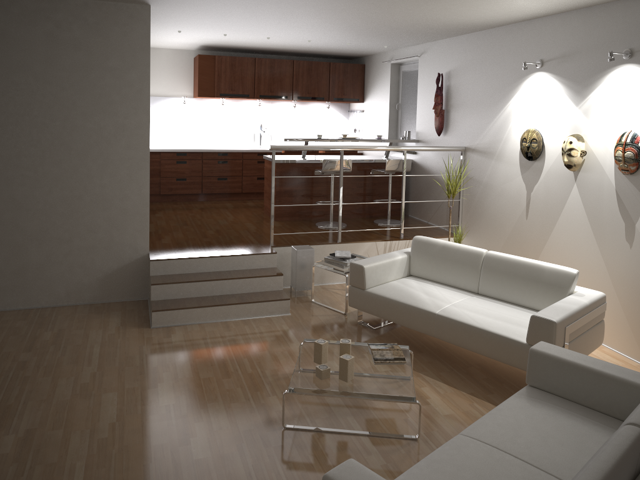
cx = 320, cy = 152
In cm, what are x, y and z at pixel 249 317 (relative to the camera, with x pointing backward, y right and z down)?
(-487, -63, 147)

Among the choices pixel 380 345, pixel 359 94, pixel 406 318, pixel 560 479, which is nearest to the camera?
pixel 560 479

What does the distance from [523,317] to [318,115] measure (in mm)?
6039

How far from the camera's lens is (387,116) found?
326 inches

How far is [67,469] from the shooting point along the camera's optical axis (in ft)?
9.11

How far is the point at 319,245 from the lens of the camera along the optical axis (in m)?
5.84

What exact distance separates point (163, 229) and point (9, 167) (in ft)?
6.28

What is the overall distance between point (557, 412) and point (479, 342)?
1118mm

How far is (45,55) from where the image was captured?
15.9ft

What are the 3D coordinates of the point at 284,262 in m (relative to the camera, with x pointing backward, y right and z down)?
(-5.73, -0.37, 1.16)

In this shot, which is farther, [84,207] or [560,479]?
[84,207]

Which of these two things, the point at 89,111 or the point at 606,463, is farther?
the point at 89,111

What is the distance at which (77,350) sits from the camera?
413 centimetres

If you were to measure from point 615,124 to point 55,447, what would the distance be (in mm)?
4444

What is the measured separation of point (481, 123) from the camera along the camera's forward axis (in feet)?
19.9

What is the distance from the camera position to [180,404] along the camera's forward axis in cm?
341

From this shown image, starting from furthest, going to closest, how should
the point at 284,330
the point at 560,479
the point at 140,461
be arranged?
the point at 284,330, the point at 140,461, the point at 560,479

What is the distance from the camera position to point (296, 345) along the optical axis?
14.2ft

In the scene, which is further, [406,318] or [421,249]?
[421,249]

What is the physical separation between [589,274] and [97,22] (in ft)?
15.9

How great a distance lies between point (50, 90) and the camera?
4890 mm

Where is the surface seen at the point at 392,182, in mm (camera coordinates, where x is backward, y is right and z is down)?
(-7498, 989, 408)

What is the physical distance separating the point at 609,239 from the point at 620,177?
1.71 feet
